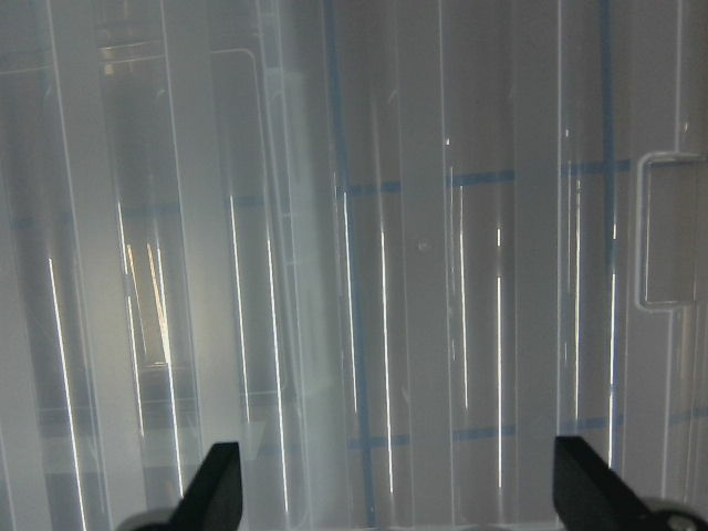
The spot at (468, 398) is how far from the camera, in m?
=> around 0.487 meters
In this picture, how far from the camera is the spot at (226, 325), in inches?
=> around 18.8 inches
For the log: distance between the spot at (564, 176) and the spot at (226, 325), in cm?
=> around 33.5 centimeters
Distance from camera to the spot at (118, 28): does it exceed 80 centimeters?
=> no
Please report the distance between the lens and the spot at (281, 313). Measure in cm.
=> around 47.5 centimeters
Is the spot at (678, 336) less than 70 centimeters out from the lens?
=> yes
